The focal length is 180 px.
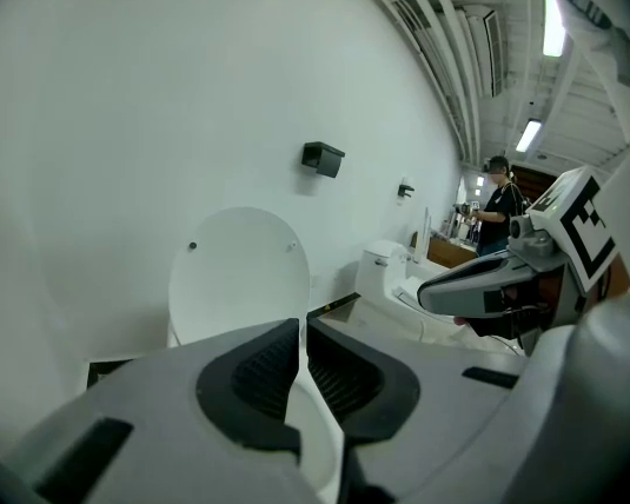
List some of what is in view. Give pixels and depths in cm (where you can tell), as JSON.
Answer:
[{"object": "person", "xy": [502, 200]}, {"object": "upright lid", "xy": [238, 276], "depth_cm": 41.1}]

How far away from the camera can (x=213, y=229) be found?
354 mm

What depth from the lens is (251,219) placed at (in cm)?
40.1

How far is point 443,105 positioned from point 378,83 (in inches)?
69.81

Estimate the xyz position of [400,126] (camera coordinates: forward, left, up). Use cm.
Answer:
(118.8, -73.0, 100.8)

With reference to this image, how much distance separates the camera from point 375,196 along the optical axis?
4.091ft

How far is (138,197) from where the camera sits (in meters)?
0.382

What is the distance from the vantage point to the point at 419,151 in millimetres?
1573

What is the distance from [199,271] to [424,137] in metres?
2.305

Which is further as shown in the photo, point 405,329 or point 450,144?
point 450,144

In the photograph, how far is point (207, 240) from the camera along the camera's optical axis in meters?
0.350

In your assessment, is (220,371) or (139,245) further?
(139,245)

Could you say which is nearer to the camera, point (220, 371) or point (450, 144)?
point (220, 371)

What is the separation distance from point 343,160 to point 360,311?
1011mm

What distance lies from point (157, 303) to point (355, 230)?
3.869 ft

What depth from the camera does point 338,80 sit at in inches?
26.45

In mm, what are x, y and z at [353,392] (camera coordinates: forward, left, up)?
(69, -18, -63)

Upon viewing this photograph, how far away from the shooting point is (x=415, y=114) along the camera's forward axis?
4.234ft
